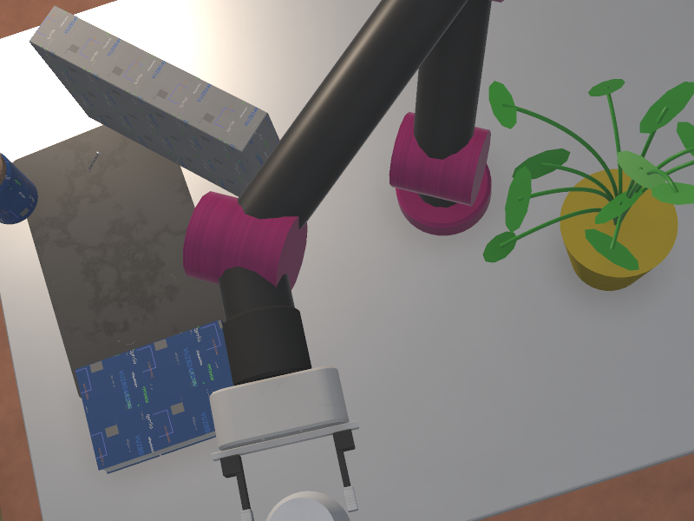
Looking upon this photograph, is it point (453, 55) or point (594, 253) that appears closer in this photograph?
point (453, 55)

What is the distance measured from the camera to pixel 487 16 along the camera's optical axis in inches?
41.28

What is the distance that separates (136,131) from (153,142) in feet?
0.08

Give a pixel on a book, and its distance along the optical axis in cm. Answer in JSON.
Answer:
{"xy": [154, 397], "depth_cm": 122.2}

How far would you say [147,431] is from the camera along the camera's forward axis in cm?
121.1

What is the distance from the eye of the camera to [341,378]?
1.24 meters

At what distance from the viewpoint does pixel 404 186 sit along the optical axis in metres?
1.19

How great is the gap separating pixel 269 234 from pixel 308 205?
0.05 meters

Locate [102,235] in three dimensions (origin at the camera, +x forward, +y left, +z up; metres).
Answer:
(1.326, 0.297, 0.030)

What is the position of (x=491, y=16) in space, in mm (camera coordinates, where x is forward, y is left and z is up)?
(1356, -179, 303)

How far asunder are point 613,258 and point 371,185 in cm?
36.8

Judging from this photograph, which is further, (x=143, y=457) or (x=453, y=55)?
(x=143, y=457)

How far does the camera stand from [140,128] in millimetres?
1285

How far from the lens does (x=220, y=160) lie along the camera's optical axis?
3.958ft

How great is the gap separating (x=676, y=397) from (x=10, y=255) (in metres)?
0.80

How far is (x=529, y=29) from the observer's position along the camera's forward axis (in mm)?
1343

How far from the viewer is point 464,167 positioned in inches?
45.26
